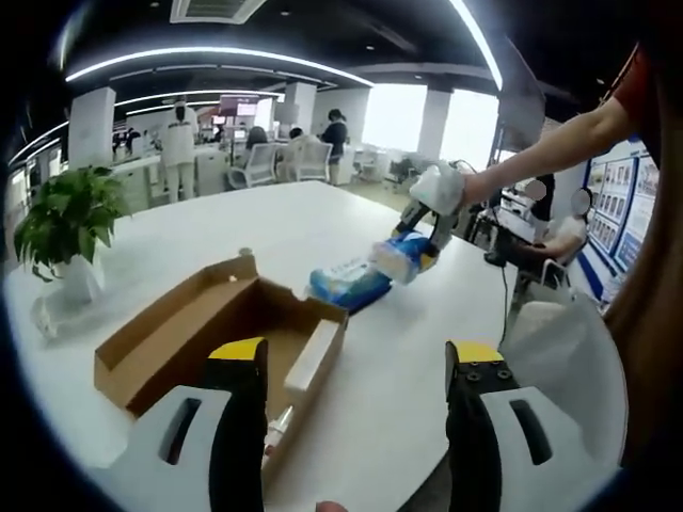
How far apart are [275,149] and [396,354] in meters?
3.111

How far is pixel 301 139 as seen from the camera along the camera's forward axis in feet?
9.532

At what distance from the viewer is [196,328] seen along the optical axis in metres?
0.224

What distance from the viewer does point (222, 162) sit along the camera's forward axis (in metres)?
2.605

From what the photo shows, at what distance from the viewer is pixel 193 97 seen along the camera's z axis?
4.021 m

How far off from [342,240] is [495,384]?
0.624 m

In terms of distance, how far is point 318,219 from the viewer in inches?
31.50

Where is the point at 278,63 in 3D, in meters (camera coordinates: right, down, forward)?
(-1.719, -4.314, 3.798)

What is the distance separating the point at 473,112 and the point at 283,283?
540.2 centimetres

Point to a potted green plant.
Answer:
(64,219)

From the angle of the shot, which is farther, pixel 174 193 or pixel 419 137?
pixel 419 137

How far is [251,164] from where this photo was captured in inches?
99.71

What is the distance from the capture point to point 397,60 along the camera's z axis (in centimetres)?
344.8

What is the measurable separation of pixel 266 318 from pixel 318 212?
56.4 centimetres

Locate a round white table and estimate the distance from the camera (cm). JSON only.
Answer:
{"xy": [406, 363], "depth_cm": 32.8}

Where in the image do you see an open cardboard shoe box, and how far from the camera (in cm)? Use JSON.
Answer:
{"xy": [203, 331], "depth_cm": 22.7}

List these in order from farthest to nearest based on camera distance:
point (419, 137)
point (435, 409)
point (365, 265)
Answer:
point (419, 137), point (365, 265), point (435, 409)

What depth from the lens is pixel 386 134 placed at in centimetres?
521.7

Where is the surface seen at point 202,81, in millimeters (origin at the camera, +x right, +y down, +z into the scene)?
(-3959, -4400, 3775)

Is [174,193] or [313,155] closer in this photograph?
[174,193]
